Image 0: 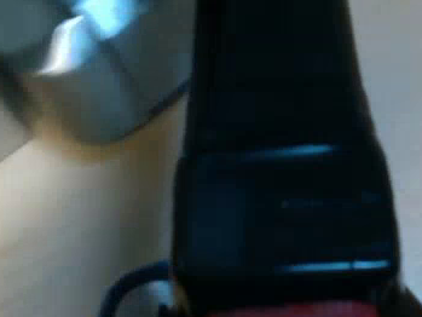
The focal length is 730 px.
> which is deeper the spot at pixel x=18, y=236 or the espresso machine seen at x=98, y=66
the spot at pixel x=18, y=236
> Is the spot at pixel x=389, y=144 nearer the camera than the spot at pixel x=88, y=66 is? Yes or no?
no
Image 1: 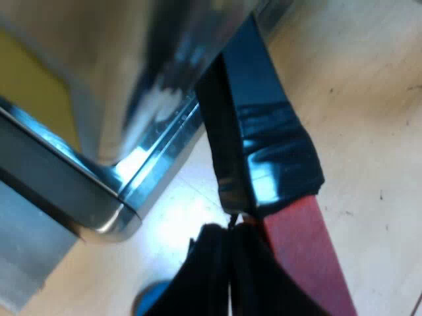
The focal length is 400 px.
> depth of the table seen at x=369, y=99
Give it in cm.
37.3 centimetres
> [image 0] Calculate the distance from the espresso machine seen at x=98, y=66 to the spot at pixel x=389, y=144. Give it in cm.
10.0 centimetres
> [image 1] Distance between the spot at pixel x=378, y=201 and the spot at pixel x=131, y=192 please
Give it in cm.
23.2 centimetres
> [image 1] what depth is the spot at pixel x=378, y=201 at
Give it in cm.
36.0 centimetres
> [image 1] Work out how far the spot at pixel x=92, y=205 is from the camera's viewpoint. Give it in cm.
23.2 centimetres
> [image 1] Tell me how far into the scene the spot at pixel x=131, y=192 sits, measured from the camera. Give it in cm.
23.8 centimetres
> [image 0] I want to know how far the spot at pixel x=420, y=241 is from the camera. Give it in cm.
22.8 centimetres
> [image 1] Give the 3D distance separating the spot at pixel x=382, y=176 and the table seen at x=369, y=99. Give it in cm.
7.3 centimetres
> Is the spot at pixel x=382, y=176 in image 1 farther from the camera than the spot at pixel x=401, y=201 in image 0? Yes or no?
yes
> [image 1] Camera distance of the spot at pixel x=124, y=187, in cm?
23.6 centimetres
